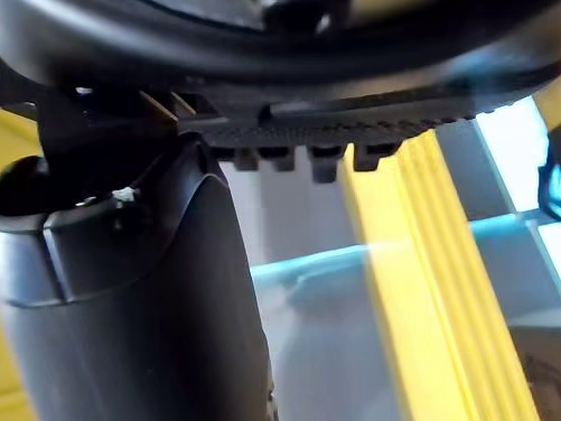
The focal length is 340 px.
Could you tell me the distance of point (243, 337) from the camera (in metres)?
0.083

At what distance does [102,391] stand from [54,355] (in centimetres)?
1.1

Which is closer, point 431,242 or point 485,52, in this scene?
point 485,52

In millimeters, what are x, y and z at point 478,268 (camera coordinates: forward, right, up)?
(265, 151, -44)

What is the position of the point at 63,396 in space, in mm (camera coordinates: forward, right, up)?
(62, -40, -34)

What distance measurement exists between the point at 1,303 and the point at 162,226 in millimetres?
33

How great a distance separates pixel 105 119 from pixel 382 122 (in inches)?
2.27

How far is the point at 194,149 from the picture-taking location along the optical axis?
72 mm

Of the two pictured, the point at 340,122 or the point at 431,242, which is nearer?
the point at 340,122

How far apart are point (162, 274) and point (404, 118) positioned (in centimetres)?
5.7

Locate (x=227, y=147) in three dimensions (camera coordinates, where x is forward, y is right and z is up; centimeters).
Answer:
(8.9, -1.4, 1.7)

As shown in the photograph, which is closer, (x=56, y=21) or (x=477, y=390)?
(x=56, y=21)

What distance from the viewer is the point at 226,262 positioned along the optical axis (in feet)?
0.265

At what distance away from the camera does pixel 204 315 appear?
70 millimetres

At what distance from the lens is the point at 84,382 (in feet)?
0.199

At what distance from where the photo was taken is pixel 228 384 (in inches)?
3.00

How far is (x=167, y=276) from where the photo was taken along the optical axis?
62mm

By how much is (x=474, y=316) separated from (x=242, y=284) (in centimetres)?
23.3

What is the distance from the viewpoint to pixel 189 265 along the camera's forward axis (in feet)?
0.217

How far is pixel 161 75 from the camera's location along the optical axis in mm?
58

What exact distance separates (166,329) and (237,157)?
0.169 feet
